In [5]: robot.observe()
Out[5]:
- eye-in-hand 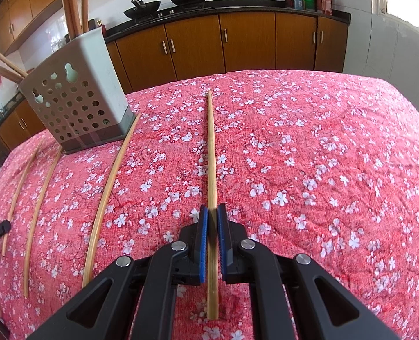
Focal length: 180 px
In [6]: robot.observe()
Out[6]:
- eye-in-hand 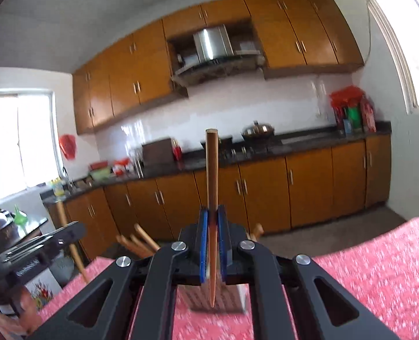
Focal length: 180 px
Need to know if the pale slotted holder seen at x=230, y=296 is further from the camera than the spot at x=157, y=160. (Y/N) N
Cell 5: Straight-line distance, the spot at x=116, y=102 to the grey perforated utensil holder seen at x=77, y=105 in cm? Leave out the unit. 5.1
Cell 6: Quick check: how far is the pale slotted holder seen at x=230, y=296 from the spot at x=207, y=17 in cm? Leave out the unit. 201.8
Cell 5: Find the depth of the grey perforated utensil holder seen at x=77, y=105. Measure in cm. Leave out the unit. 15.7
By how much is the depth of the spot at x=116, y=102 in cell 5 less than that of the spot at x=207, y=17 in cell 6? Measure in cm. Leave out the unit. 110.5
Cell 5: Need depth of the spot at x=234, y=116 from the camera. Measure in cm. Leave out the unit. 19.9
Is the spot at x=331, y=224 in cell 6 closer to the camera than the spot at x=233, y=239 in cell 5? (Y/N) N
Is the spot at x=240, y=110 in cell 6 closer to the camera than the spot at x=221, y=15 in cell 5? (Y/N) N
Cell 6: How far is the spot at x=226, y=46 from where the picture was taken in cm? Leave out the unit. 138.6
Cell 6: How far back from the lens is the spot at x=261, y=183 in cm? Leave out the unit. 136.2
